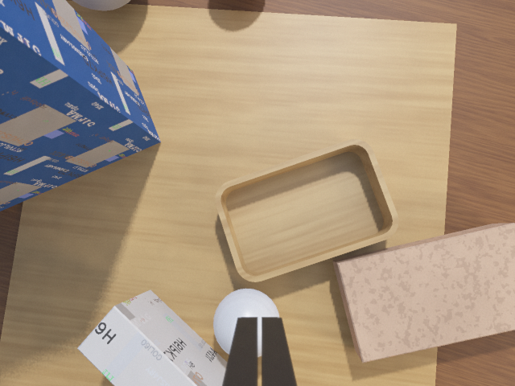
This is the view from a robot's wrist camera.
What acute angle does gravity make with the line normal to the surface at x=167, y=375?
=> 0°
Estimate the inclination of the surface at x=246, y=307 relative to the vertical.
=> 52°
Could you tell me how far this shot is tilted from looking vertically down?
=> 7°
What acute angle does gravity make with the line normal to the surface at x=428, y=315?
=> 0°
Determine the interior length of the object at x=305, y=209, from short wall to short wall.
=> 101 mm
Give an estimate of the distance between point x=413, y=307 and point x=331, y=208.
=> 81 mm
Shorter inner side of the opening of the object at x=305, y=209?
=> 61 mm
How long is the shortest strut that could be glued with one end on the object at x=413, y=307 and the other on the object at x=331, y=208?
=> 5 mm
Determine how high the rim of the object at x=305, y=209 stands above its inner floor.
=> 21 mm
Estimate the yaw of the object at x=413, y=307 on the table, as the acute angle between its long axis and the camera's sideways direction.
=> 13°
